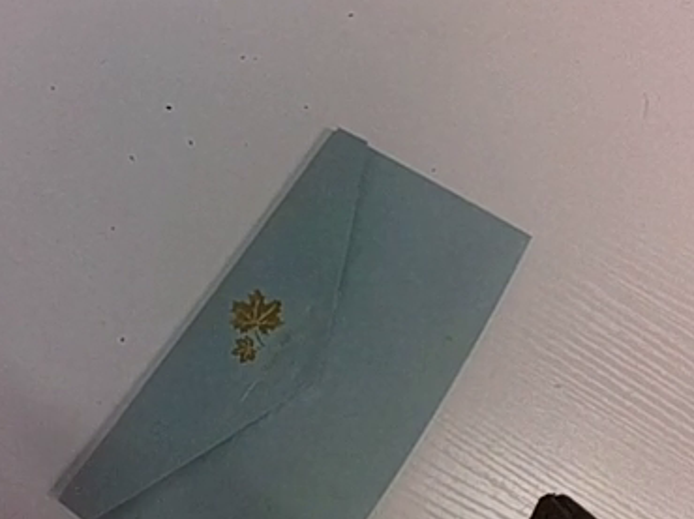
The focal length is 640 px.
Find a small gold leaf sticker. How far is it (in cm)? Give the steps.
Pixel: (254, 317)
Edges: (256, 291), (259, 347)
Apparent size = √((259 − 256)² + (347 − 291)²) = 56 px
Physical size ≈ 2.5 cm
Distance = focal length × physical size ÷ apparent size = 640 × 2.5 ÷ 56 = 28.6 cm
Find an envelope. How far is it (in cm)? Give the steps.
Pixel: (271, 430)
Edges: (205, 304), (406, 454)
Apparent size = √((406 − 205)² + (454 − 304)²) = 251 px
Physical size ≈ 11.0 cm
Distance = focal length × physical size ÷ apparent size = 640 × 11.0 ÷ 251 = 28.0 cm
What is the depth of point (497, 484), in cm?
24.0
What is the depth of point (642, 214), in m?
0.29
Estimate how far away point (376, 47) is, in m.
0.34
